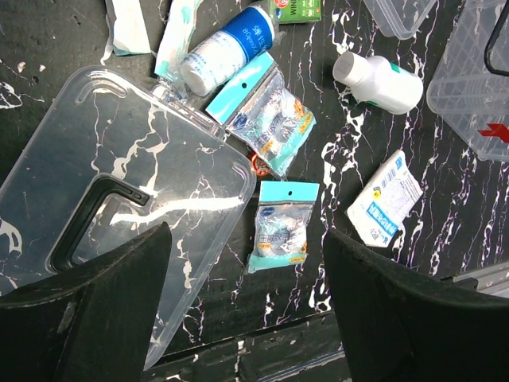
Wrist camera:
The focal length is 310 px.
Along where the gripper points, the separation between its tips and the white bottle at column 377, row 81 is 20 centimetres.
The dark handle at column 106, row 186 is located 13 centimetres from the end effector's fingertips.
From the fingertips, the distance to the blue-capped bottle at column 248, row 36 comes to 17 centimetres.
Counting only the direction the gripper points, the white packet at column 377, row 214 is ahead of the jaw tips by 15 centimetres.
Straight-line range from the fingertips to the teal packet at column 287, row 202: 17 centimetres.
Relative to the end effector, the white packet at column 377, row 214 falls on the right.
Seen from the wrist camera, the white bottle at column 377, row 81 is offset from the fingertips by 13 centimetres to the right.
